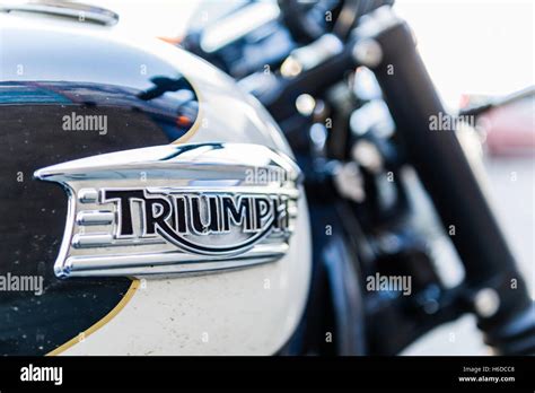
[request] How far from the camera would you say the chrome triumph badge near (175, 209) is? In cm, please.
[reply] 89.0 centimeters
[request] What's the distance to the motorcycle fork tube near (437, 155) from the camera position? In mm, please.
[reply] 1097 millimeters
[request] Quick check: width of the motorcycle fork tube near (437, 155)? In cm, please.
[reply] 4.4 centimeters
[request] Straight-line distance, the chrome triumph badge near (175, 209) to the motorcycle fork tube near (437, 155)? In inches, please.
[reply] 11.9 inches
